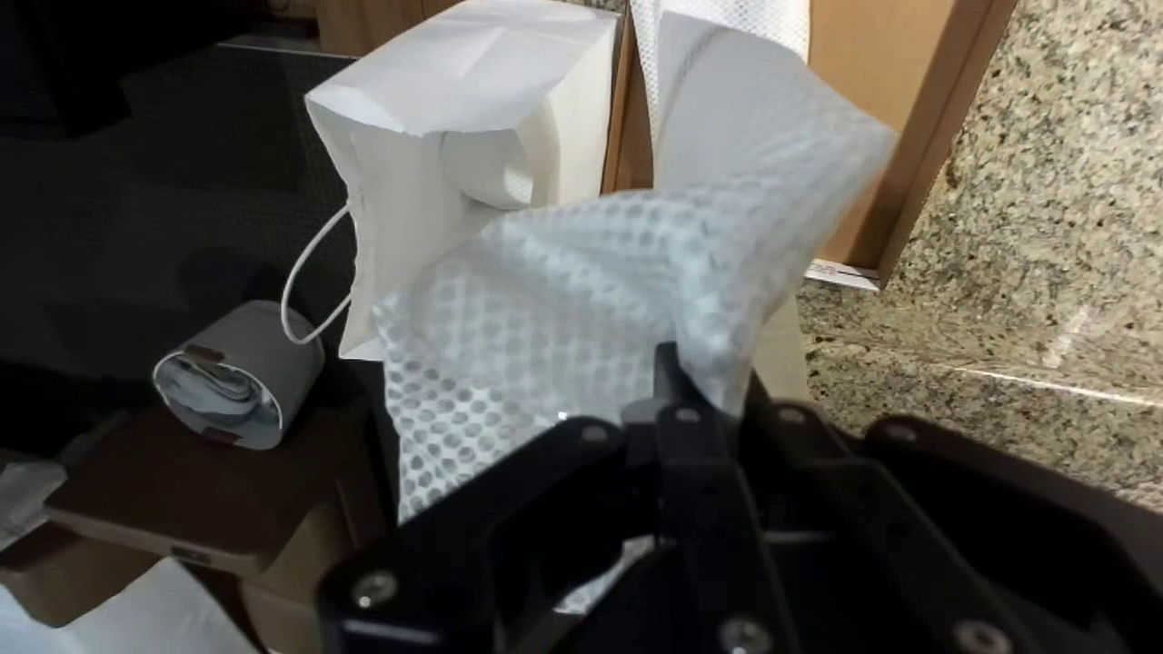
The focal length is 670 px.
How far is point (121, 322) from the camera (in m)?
2.23
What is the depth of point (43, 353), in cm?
242.4
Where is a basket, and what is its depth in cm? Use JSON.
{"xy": [246, 362], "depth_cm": 189.5}
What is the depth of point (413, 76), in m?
0.48
